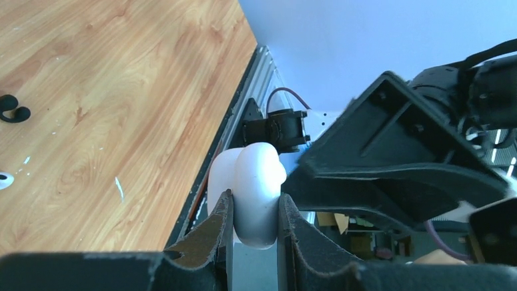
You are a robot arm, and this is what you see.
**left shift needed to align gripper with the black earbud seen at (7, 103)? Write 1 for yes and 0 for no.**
1

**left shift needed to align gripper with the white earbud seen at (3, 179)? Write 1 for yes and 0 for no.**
1

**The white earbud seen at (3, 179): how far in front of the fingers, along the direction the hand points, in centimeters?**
approx. 6.6 cm

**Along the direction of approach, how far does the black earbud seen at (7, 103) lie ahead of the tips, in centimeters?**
approx. 12.2 cm

